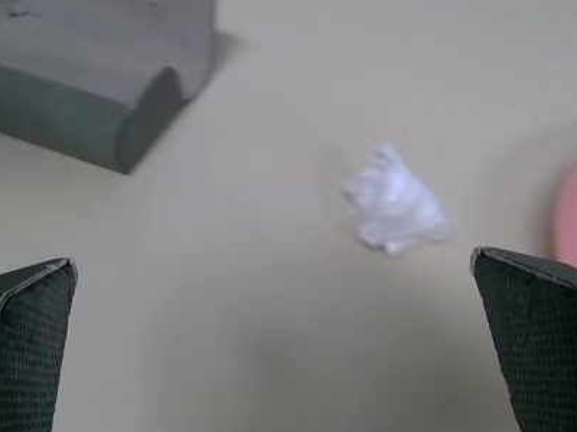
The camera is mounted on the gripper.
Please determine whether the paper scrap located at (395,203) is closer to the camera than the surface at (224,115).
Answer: yes
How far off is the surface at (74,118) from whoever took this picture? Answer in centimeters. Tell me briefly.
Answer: Seen from the camera, the surface at (74,118) lies at a depth of 25.3 cm.
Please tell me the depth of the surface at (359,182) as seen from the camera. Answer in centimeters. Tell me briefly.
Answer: The surface at (359,182) sits 23.8 cm from the camera.
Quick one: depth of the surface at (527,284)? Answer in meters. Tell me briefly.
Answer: Seen from the camera, the surface at (527,284) lies at a depth of 0.088 m.
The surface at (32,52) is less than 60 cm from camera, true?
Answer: yes
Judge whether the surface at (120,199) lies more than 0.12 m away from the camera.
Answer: yes
